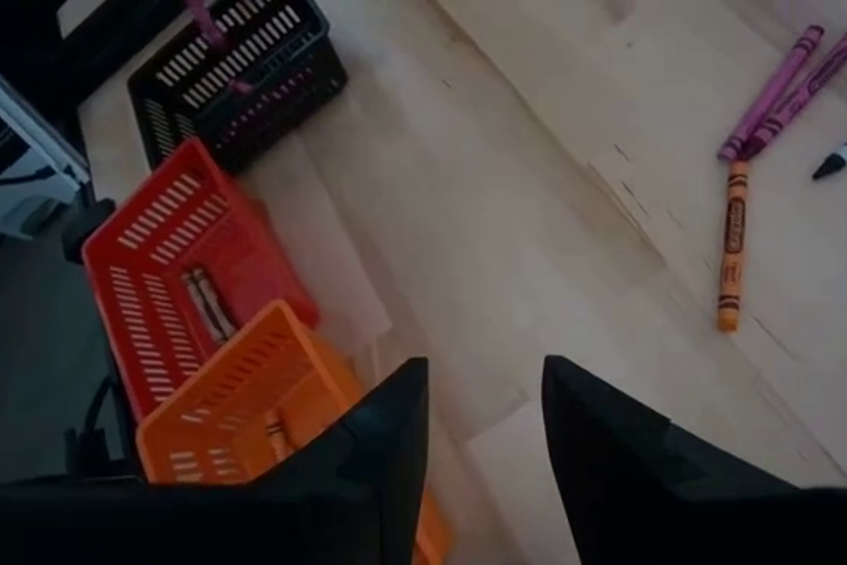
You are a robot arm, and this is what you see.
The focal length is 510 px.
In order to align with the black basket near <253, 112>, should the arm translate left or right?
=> left
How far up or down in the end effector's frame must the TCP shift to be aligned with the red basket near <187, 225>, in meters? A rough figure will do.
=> down: 0.03 meters
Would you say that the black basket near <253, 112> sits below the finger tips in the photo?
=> no
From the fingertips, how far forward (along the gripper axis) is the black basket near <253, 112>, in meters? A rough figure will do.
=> 0.27 meters
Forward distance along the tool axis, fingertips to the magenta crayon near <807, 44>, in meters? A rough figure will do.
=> 0.18 meters
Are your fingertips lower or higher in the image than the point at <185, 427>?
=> higher
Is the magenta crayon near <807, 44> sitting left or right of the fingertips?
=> right
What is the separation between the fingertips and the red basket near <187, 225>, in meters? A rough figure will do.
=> 0.33 meters
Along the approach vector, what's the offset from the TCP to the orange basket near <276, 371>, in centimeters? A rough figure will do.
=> 16 centimeters
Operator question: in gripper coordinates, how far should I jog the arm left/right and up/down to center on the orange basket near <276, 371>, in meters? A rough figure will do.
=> left: 0.10 meters, down: 0.09 meters
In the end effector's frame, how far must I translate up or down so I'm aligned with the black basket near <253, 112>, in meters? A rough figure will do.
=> up: 0.04 meters
